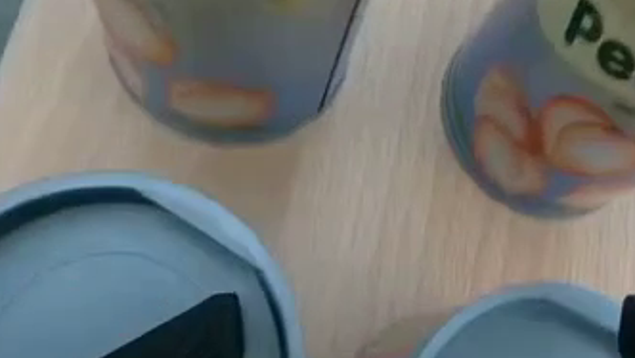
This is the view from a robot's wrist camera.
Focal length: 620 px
For this image, determine the depth of point [257, 343]. A rough figure will do. Don't use digits.
twelve centimetres

How far is point [591, 23] from where the picture was taken? A rough figure will do. Don't use digits.
eleven centimetres

checking depth order, point [98, 247] or point [538, 182] nearer the camera?
point [98, 247]

